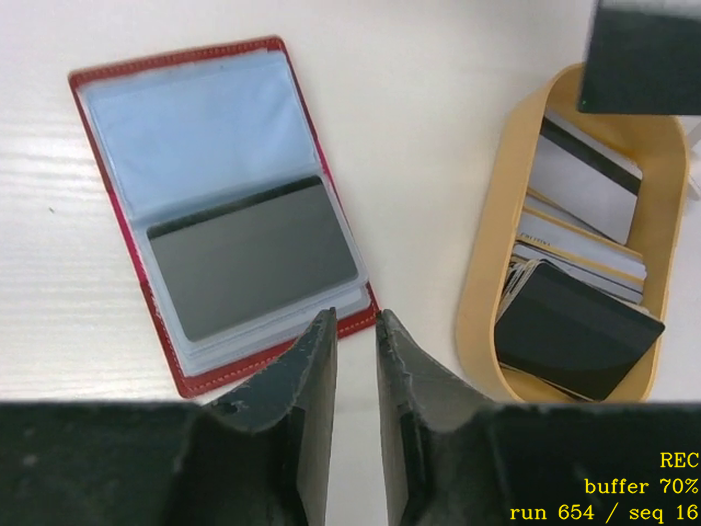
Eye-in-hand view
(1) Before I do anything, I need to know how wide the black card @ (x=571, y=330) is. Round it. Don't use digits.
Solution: Five centimetres
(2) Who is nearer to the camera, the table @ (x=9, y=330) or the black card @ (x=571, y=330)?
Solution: The table
